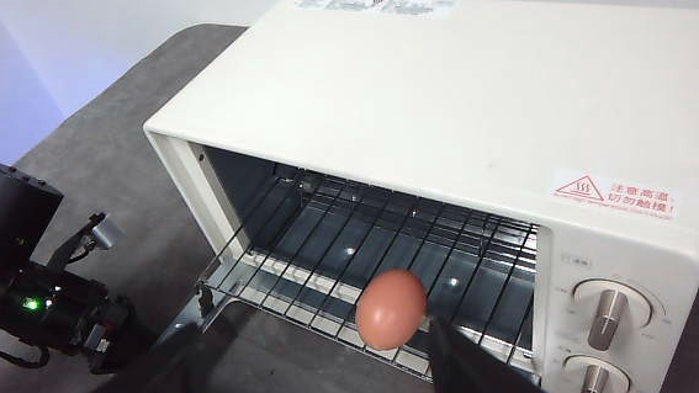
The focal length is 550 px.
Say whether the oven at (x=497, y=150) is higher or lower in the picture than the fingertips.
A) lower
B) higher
B

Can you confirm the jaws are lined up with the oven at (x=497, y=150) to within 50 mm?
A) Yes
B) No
B

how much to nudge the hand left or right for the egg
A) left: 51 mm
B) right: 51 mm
B

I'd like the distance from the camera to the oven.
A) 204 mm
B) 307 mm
B

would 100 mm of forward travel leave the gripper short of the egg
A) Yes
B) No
A

